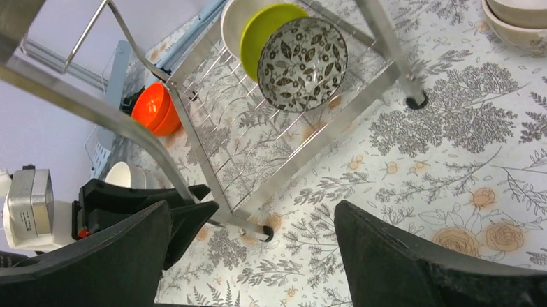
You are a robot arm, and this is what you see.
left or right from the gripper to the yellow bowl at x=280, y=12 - right
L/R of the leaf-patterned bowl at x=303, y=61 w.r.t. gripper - right
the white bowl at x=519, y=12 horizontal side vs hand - right
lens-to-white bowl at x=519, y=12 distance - 25.3 cm
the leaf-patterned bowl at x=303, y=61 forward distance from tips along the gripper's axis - 28.2 cm
